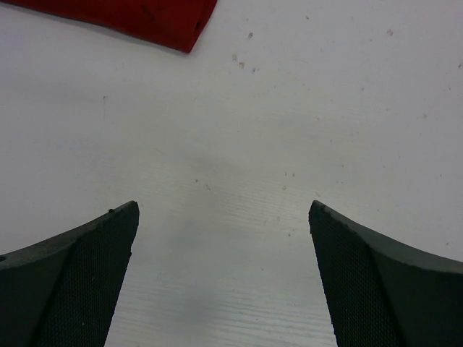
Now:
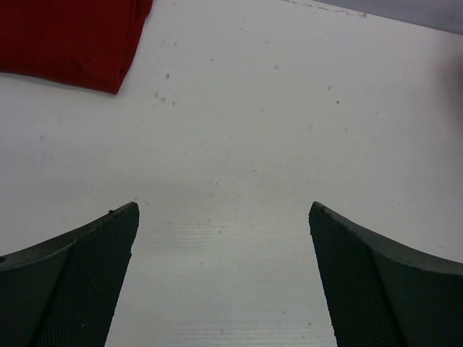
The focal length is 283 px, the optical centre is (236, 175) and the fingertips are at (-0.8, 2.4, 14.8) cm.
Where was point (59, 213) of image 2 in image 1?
[114, 186]
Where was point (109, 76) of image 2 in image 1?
[183, 31]
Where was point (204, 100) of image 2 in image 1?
[290, 69]
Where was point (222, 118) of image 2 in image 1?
[310, 92]
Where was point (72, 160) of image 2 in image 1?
[133, 127]
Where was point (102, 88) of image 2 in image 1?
[174, 45]
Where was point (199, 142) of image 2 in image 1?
[277, 119]
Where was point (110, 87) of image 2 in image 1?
[183, 44]
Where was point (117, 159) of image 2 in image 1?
[181, 131]
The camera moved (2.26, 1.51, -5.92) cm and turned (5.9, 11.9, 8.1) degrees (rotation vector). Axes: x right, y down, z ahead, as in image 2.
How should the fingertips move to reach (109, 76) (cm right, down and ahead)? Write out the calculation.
Same point in image 1: (183, 31)
Lens distortion: small
With the camera's turn undone = (183, 31) rotated by (-5.9, -11.9, -8.1) degrees = (104, 71)
Shift in x = 104 - 109 = -5 px, too small to triangulate
Depth by eye ~ 32.5 cm
Right of the camera ~ -14.7 cm
Down from the camera ~ -11.5 cm
Offset = (right, down, depth) - fingertips = (-14.7, -11.5, 32.5) - (-0.8, 2.4, 14.8) = (-13.9, -13.9, 17.7) cm
If I closed now, would that point be between the fingertips? no
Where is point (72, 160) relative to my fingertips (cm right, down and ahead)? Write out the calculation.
Same point in image 1: (133, 127)
Lens distortion: small, but the parallax is too slight for a reliable depth
Depth by eye ~ 30.8 cm
Right of the camera ~ -18.0 cm
Down from the camera ~ -1.6 cm
Offset = (right, down, depth) - fingertips = (-18.0, -1.6, 30.8) - (-0.8, 2.4, 14.8) = (-17.2, -4.0, 16.0) cm
If I closed now, would that point be between the fingertips? no
